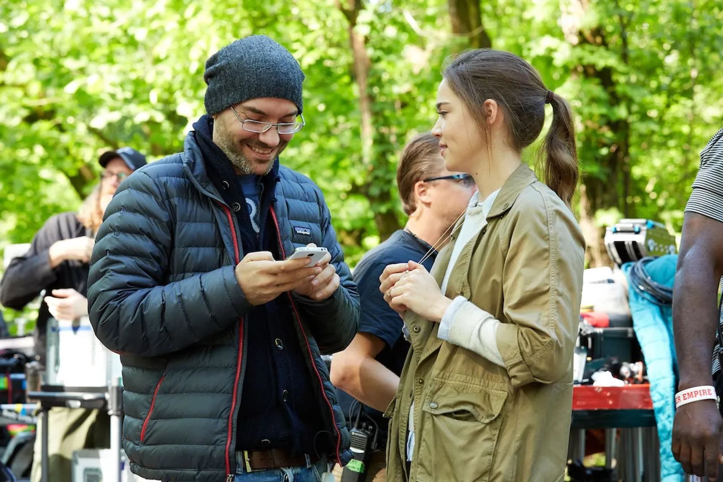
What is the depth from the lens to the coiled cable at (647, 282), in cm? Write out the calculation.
Edges: (642, 258), (666, 306)
Physical size across the line of sight: about 28.6 cm
Apparent size = sqrt((666 - 642)^2 + (306 - 258)^2) = 54 px
Focal length: about 1710 px
Depth = focal length * physical size / apparent size = 1710 * 28.6 / 54 = 905.7 cm
